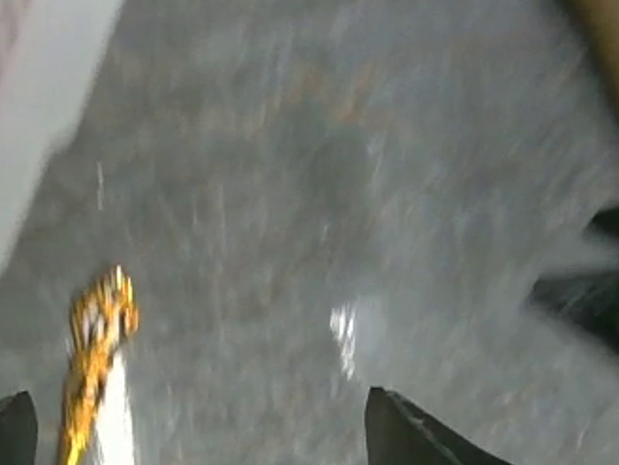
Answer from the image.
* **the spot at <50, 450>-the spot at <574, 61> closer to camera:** the spot at <50, 450>
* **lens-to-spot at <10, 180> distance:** 24.2 centimetres
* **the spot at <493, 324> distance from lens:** 37.5 centimetres
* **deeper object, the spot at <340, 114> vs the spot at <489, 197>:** the spot at <489, 197>
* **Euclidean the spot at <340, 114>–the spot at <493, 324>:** 13.3 centimetres
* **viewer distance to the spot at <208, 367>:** 28.7 centimetres
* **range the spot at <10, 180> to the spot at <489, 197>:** 22.6 centimetres
